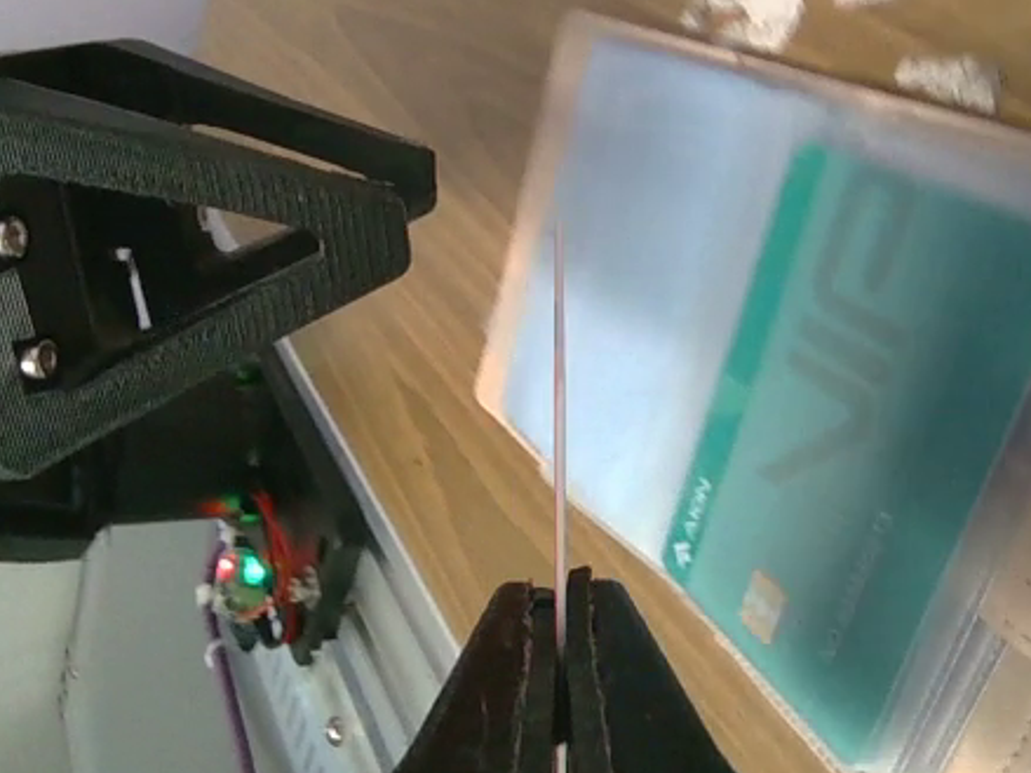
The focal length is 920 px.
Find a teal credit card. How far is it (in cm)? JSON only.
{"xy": [907, 301], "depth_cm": 13.5}
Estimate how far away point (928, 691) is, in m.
0.134
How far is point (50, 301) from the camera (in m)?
0.150
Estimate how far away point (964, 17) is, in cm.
14.4
